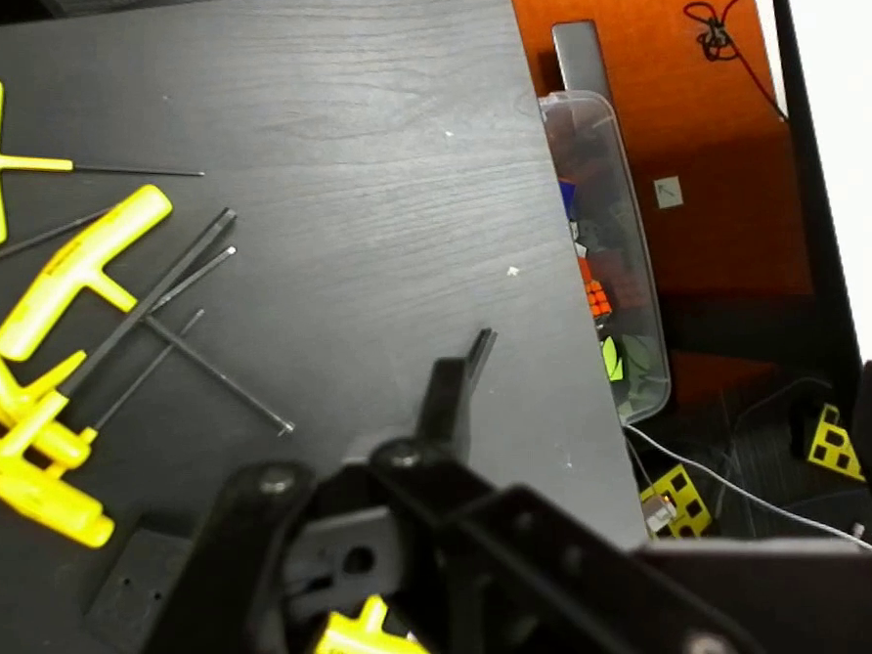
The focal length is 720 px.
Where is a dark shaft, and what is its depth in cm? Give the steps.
Location: (208, 237)
Edge pixels: (63, 395), (232, 210)
Size in the image = sqrt((232 - 63)^2 + (395 - 210)^2) = 251 px
Real size: about 11.9 cm
Distance from the camera = focal length * real size / size in the image = 720 * 11.9 / 251 = 34.1 cm
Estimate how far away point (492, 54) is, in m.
0.432
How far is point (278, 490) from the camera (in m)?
0.104
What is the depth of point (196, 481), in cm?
38.0
